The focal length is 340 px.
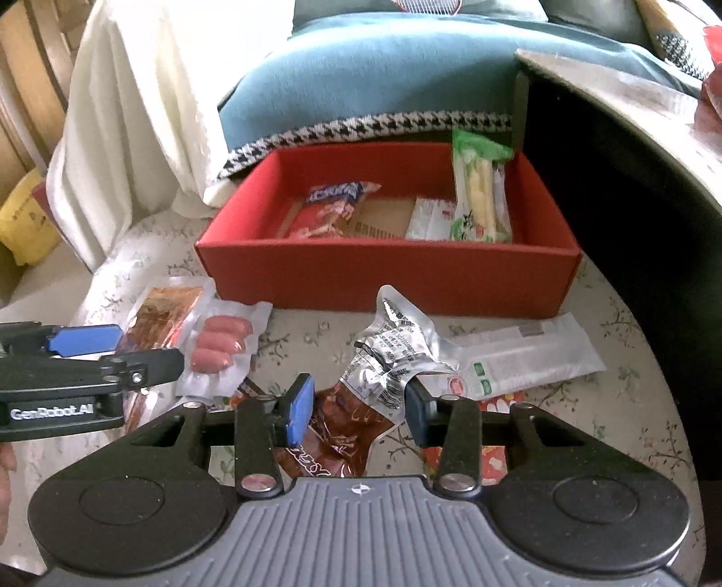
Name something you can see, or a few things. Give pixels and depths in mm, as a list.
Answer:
- crumpled silver packet (393,352): 144 mm
- brown-red packet (343,434): 130 mm
- sausage pack (221,348): 244 mm
- amber packet (167,307): 182 mm
- long white packet (524,357): 221 mm

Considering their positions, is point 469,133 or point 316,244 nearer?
point 316,244

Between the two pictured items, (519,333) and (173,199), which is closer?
(519,333)

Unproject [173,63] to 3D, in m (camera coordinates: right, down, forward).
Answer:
(-0.203, -0.263, 0.254)

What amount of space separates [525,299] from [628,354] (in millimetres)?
108

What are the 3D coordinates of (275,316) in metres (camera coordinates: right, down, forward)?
(-0.071, 0.009, 0.277)

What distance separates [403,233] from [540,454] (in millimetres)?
291

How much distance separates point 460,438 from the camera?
0.072 meters

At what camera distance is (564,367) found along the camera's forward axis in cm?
21.3

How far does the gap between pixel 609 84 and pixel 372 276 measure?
32.0 cm

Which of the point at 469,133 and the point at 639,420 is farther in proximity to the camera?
the point at 469,133

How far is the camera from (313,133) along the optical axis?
1.114 ft

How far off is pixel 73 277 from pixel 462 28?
1340mm

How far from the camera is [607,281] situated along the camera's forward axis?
256 millimetres

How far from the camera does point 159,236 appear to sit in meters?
0.386

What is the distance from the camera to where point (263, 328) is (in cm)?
26.3

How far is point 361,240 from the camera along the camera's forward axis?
0.222m

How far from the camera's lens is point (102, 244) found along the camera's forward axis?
426mm
